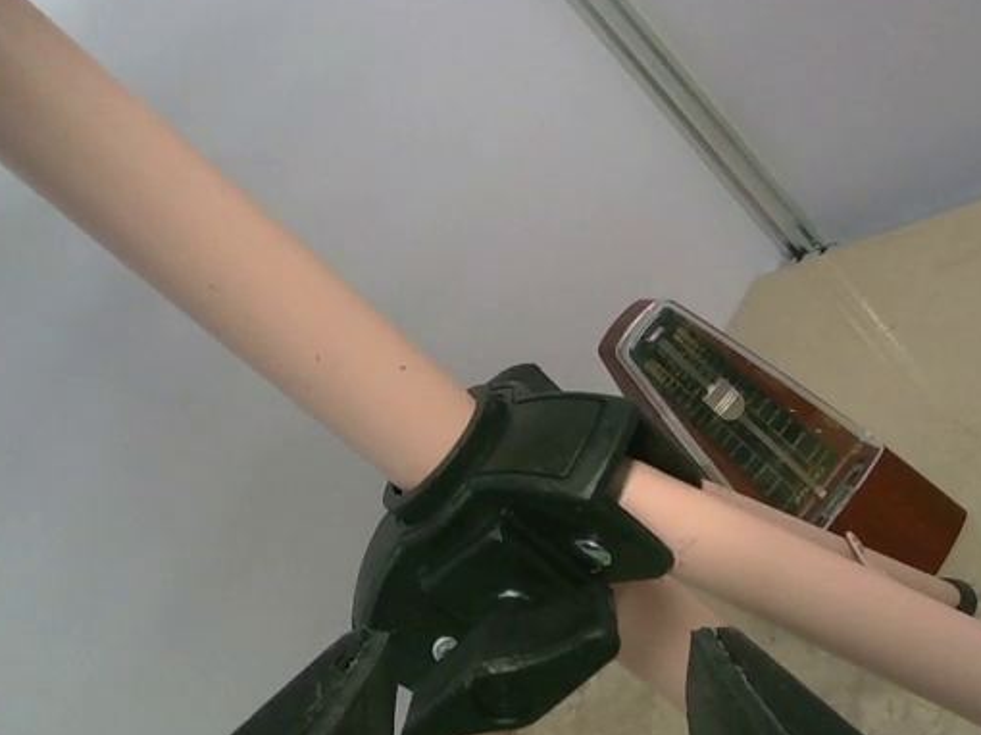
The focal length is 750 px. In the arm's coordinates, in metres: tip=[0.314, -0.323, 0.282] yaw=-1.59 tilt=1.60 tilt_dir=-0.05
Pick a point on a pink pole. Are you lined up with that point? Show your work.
Pink pole: pixel (164, 193)
Going straight down, the gripper lands at: (541, 672)
Gap right in the image ≈ 0.004 m
Gap up in the image ≈ 0.025 m
Image right, in the arm's axes = (cos(yaw), sin(yaw)) = (cos(-1.59), sin(-1.59)) = (-0.019, -1.000)
Image up, in the arm's axes = (-sin(yaw), cos(yaw)) = (1.000, -0.019)
Move = gap right · image right + gap up · image up = 0.004 · (-0.019, -1.000) + 0.025 · (1.000, -0.019) = (0.025, -0.004) m
Target = tip + move = (0.314, -0.323) + (0.025, -0.004) = (0.339, -0.327) m
Distance to move = √(0.025² + (-0.004)²) = 0.025 m
Lined up (within 0.02 m)? 0.025 ≥ 0.02, so no
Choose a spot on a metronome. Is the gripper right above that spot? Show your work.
Metronome: pixel (779, 443)
Going straight down, the gripper lands at: (541, 672)
Gap right in the image ≈ 0.019 m
Gap up in the image ≈ 0.264 m
Image right, in the arm's axes = (cos(yaw), sin(yaw)) = (cos(-1.59), sin(-1.59)) = (-0.019, -1.000)
Image up, in the arm's axes = (-sin(yaw), cos(yaw)) = (1.000, -0.019)
Move = gap right · image right + gap up · image up = 0.019 · (-0.019, -1.000) + 0.264 · (1.000, -0.019) = (0.264, -0.024) m
Target = tip + move = (0.314, -0.323) + (0.264, -0.024) = (0.578, -0.347) m
Distance to move = √(0.264² + (-0.024)²) = 0.265 m
Lined up (within 0.02 m)? 0.265 ≥ 0.02, so no
